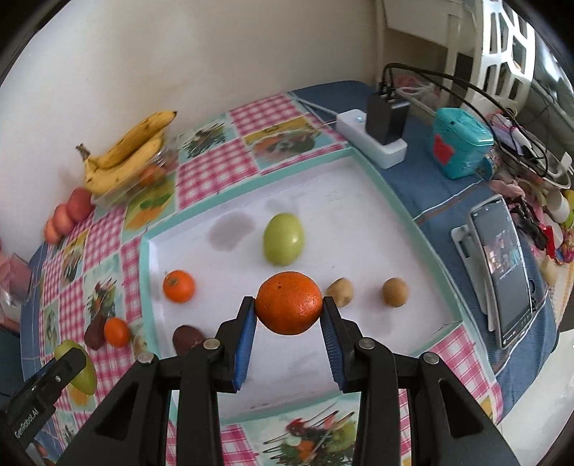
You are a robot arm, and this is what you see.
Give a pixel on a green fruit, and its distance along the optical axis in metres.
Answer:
(x=283, y=238), 0.19 m
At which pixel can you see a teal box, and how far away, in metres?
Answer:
(x=461, y=143), 0.19 m
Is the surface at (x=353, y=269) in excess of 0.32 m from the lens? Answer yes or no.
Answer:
No
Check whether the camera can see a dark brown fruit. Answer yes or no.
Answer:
Yes
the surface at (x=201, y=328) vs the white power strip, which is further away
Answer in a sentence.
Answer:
Of the two, the surface at (x=201, y=328) and the white power strip, the farther is the white power strip.
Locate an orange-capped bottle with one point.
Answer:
I can't see the orange-capped bottle here.
